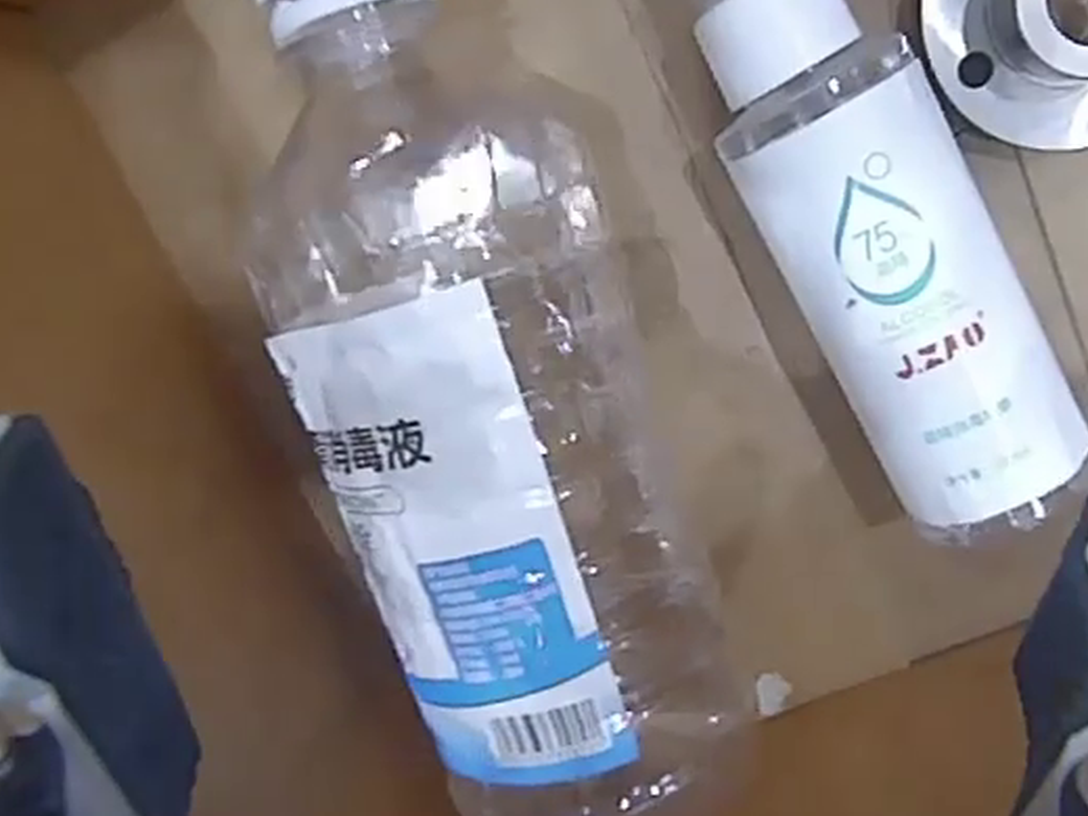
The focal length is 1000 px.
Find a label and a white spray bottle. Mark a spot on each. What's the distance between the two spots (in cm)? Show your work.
Label: pixel (406, 400), depth ≈ 16.6 cm
White spray bottle: pixel (842, 155), depth ≈ 17.6 cm
Difference in the image plane ≈ 8.7 cm
Depth difference = 17.6 - 16.6 = 1.0 cm
Total distance = sqrt(difference in the image plane^2 + depth difference^2) = sqrt(8.7^2 + 1.0^2) = 8.8 cm
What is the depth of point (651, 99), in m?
0.208
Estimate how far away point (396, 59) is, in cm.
16.8
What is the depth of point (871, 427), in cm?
19.9
